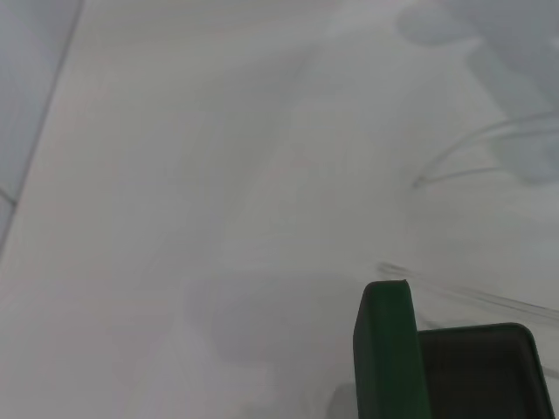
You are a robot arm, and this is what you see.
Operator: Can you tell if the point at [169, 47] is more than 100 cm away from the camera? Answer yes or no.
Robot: No.
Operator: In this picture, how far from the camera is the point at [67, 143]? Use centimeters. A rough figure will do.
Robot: From the viewpoint of this photo, the point at [67, 143] is 48 cm away.
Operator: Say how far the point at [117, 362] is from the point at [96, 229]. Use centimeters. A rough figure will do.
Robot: The estimated distance from the point at [96, 229] to the point at [117, 362] is 12 cm.
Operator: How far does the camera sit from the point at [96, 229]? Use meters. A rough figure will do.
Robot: Seen from the camera, the point at [96, 229] lies at a depth of 0.41 m.
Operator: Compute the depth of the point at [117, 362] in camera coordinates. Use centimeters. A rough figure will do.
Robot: The distance between the lens and the point at [117, 362] is 34 cm.
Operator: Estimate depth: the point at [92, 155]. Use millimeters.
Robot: The distance from the camera to the point at [92, 155] is 462 mm.
